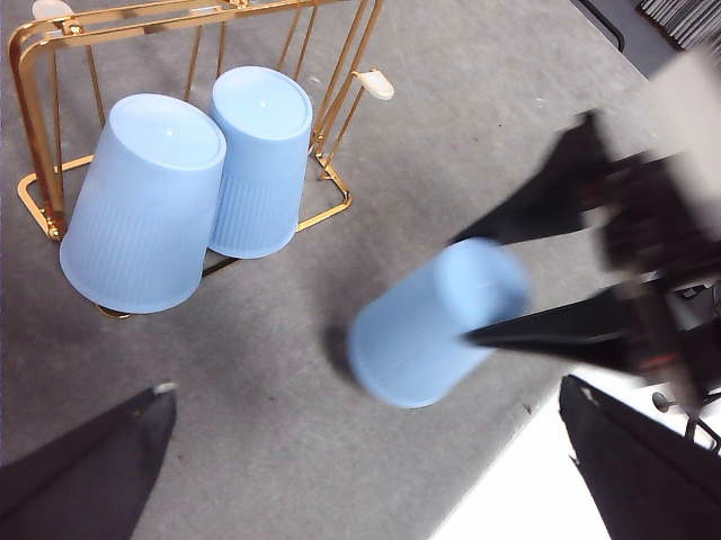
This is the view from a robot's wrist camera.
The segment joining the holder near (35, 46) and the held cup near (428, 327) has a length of 0.228 m.
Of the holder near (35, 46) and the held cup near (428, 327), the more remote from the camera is the held cup.
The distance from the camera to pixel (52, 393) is 0.314 m.
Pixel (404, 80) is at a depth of 0.591 m.
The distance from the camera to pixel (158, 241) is 0.272 m.
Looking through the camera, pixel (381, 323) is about 0.316 m away.
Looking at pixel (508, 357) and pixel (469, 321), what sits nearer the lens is pixel (469, 321).
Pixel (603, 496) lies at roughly 0.104 m from the camera.
